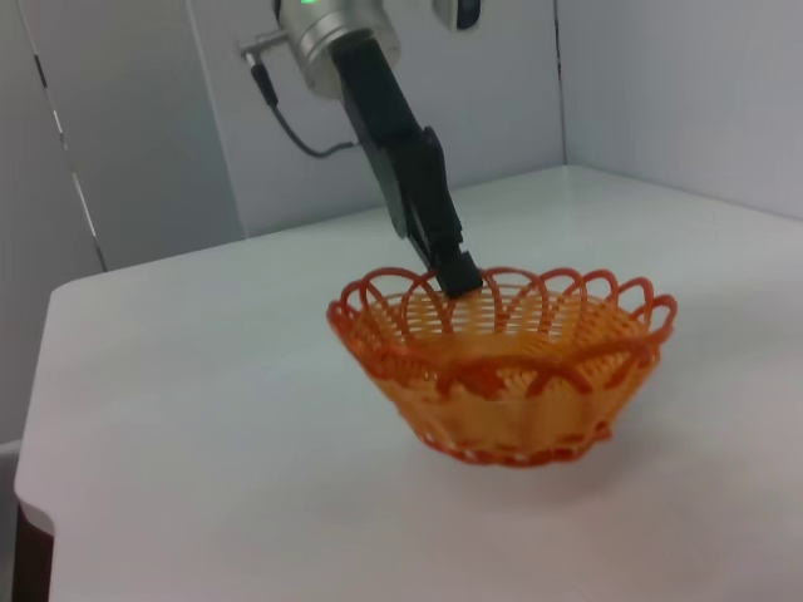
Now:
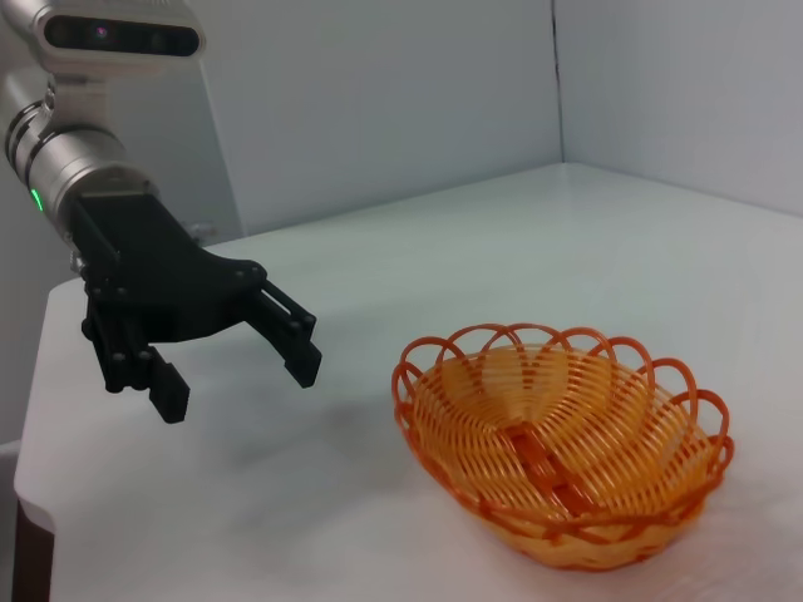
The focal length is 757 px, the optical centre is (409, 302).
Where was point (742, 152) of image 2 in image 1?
[743, 155]
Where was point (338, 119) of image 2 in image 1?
[339, 120]
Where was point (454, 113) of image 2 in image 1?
[456, 114]
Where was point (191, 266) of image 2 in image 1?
moved
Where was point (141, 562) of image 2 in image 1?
[140, 565]
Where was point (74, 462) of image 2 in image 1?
[74, 464]
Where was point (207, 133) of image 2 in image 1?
[209, 133]
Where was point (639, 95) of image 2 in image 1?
[640, 98]
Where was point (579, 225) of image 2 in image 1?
[579, 227]
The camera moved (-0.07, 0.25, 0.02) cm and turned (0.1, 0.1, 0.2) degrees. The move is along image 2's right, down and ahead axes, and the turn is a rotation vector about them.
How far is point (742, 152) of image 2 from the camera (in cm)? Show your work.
Same point in image 1: (743, 155)
Lens distortion: small
Without the rotation = (743, 155) rotated by (-0.1, -0.1, -0.2) degrees = (741, 155)
Parallax in y = 155 - 152 = 3 px, too small to triangulate
Depth ≈ 66.3 cm
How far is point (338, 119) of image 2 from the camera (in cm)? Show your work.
Same point in image 1: (339, 120)
Lens distortion: small
Without the rotation = (339, 120) rotated by (-0.1, -0.1, -0.2) degrees = (337, 122)
Parallax in y = 122 - 119 = 3 px, too small to triangulate
Depth ≈ 84.0 cm
